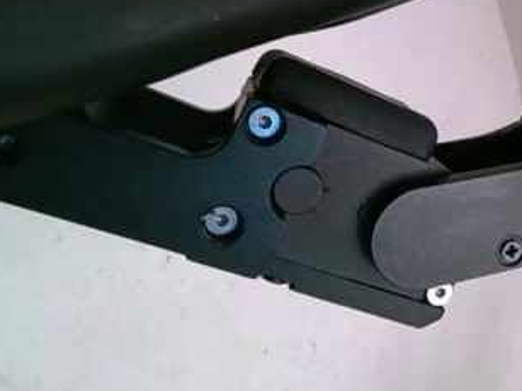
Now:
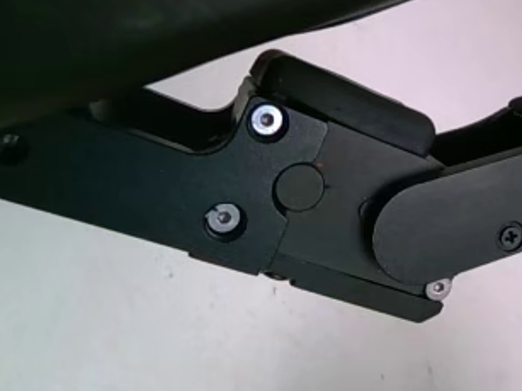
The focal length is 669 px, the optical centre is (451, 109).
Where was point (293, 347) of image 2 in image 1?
[178, 316]
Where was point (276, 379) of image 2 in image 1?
[156, 349]
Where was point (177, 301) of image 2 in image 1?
[60, 265]
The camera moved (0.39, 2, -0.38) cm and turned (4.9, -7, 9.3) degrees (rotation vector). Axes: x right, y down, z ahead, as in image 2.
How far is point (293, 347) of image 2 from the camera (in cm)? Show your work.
Same point in image 1: (178, 316)
Lens distortion: small
Without the rotation = (178, 316) rotated by (-4.9, 7, -9.3) degrees = (302, 406)
Shift in y = 406 − 347 = 59 px
Pixels from centre = 406 − 109 = 297 px
Depth = (focal length × move down − pixels from centre × move ahead) ÷ shift = (669 × 2 − 297 × (-0.38)) ÷ 59 = (1338 − (-112.86)) ÷ 59 = 1450.86 ÷ 59 = 24.6 cm
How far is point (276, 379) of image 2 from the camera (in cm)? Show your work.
Same point in image 1: (156, 349)
Lens distortion: small
Without the rotation = (156, 349) rotated by (-4.9, 7, -9.3) degrees = (286, 442)
Shift in y = 442 − 379 = 63 px
Pixels from centre = 442 − 109 = 333 px
Depth = (focal length × move down − pixels from centre × move ahead) ÷ shift = (669 × 2 − 333 × (-0.38)) ÷ 63 = (1338 − (-126.54)) ÷ 63 = 1464.54 ÷ 63 = 23.2 cm
